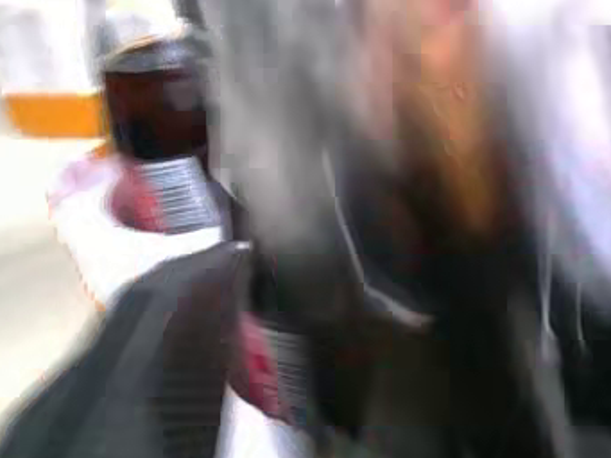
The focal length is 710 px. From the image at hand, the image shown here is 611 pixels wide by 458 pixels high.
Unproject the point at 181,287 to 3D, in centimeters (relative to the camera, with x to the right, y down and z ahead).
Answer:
(-1.3, 0.6, 8.1)

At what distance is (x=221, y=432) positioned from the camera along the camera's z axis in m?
0.085

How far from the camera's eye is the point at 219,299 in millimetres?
88

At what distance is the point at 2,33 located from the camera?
0.475 m

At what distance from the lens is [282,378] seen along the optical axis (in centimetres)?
9.6

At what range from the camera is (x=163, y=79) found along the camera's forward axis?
227 mm

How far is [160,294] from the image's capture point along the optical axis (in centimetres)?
7.9

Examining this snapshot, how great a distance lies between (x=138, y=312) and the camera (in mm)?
76

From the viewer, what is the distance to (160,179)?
23.6 centimetres

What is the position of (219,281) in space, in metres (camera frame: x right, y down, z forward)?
(-0.010, 0.007, 0.089)

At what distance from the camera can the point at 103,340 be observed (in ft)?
0.238
